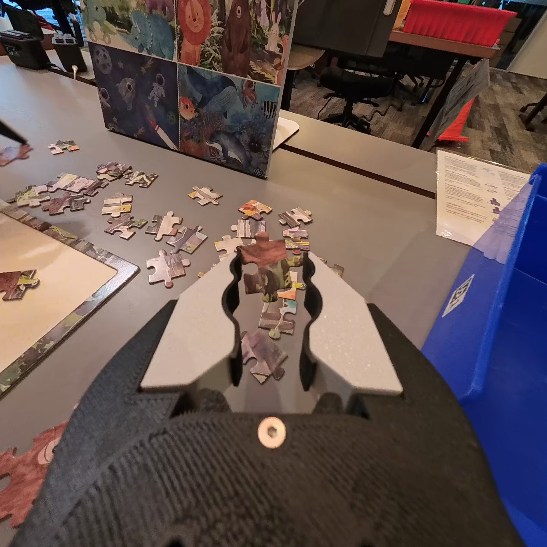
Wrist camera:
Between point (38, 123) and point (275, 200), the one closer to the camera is point (275, 200).
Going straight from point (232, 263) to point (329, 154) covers 38.8 cm.
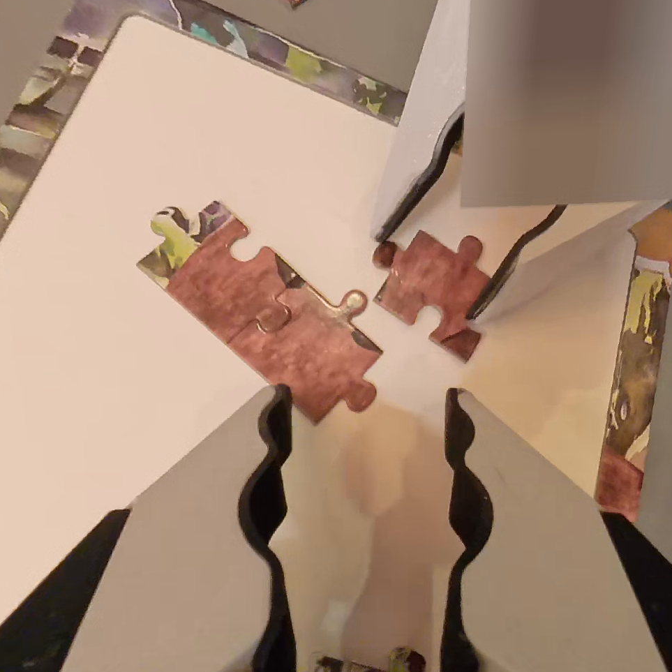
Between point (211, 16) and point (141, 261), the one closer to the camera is point (141, 261).
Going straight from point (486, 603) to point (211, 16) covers 20.6 cm.
